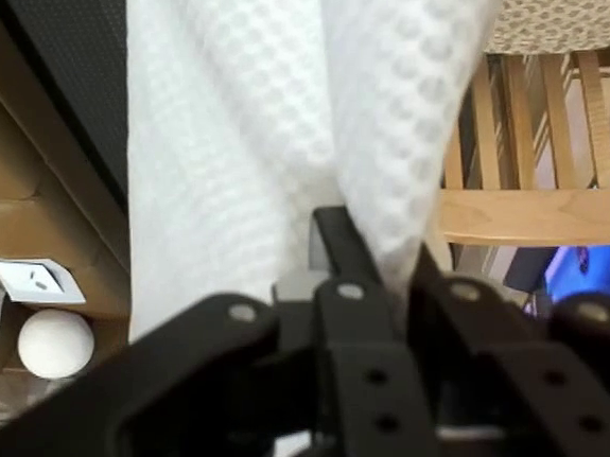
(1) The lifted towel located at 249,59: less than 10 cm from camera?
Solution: no
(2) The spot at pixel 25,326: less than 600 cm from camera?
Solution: yes
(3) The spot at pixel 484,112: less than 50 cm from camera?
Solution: no
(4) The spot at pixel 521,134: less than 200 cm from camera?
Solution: yes
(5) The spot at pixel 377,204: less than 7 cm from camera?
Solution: no
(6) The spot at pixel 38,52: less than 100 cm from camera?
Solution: no
